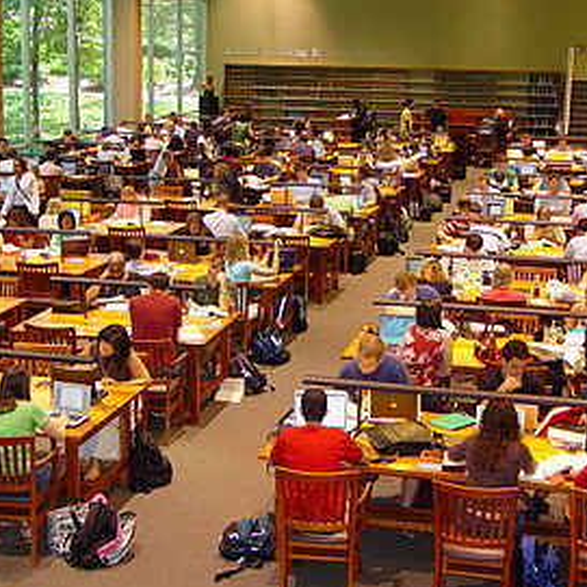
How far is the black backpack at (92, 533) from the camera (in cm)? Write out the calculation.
Endpoints: (109, 502), (80, 568)
Actual size ≈ 41.7 cm
Size in the image = √((109 - 80)² + (568 - 502)²) = 72 px
Focal length ≈ 1170 px
Depth = focal length · actual size / size in the image = 1170 · 41.7 / 72 = 677.6 cm
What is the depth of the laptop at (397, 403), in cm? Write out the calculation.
Endpoints: (369, 404), (420, 406)
Actual size ≈ 30.4 cm
Size in the image = √((420 - 369)² + (406 - 404)²) = 51 px
Depth = focal length · actual size / size in the image = 1170 · 30.4 / 51 = 697.4 cm
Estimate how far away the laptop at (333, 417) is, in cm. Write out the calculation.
Endpoints: (293, 405), (357, 411)
Actual size ≈ 37.4 cm
Size in the image = √((357 - 293)² + (411 - 405)²) = 64 px
Depth = focal length · actual size / size in the image = 1170 · 37.4 / 64 = 683.7 cm
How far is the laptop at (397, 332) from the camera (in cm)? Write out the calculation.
Endpoints: (378, 321), (414, 321)
Actual size ≈ 26.4 cm
Size in the image = 414 - 378 = 36 px
Depth = focal length · actual size / size in the image = 1170 · 26.4 / 36 = 858.0 cm
